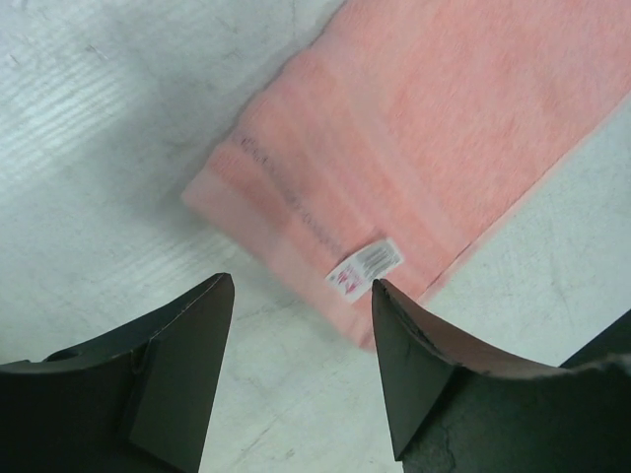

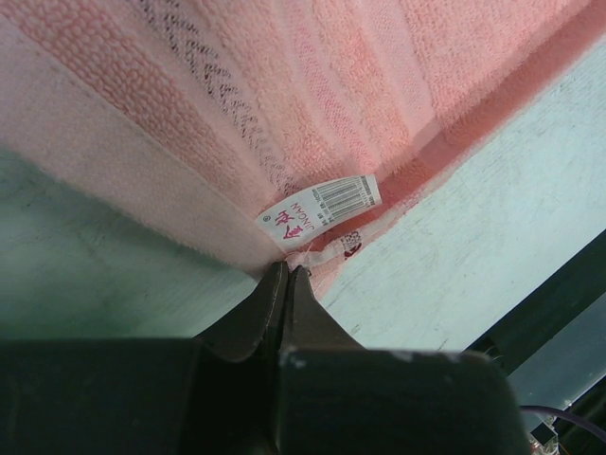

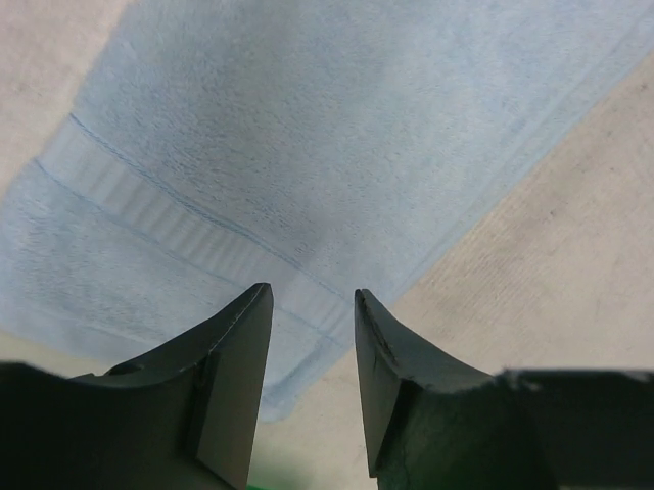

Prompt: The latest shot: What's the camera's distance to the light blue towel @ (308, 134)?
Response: About 16.8 cm.

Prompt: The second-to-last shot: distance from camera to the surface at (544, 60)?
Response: 16.3 cm.

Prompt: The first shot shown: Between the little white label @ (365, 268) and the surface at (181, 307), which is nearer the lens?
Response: It's the surface at (181, 307).

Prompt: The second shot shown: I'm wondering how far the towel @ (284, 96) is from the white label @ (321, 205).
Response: The distance is about 4.2 cm.

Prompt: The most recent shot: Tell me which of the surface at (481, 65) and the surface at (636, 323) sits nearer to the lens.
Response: It looks like the surface at (481, 65) is nearer.

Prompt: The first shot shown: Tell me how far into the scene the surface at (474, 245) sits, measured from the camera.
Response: Somewhere near 26.6 cm.

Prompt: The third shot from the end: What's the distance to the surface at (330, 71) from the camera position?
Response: I'd say 18.6 cm.

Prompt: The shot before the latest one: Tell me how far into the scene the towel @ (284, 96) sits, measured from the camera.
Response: It's roughly 11.9 cm from the lens.

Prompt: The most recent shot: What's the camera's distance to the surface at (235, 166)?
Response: It's about 16.7 cm away.

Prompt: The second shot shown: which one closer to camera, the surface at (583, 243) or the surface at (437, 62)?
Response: The closer one is the surface at (437, 62).

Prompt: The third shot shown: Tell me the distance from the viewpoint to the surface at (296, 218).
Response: I'd say 18.3 cm.

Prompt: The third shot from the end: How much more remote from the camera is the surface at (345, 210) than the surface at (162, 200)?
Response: 3.7 cm farther.

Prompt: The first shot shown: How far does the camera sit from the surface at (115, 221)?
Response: It's 17.8 cm away.

